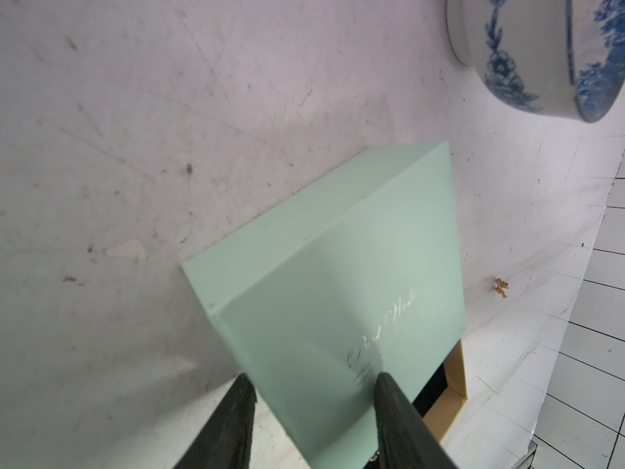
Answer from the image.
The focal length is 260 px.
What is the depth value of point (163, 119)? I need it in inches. 2.8 in
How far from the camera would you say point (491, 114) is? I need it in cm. 17.7 cm
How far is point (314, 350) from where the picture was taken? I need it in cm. 7.1 cm
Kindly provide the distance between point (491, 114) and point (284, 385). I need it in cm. 19.9 cm
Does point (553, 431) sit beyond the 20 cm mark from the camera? Yep
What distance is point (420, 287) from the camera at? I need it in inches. 3.9 in
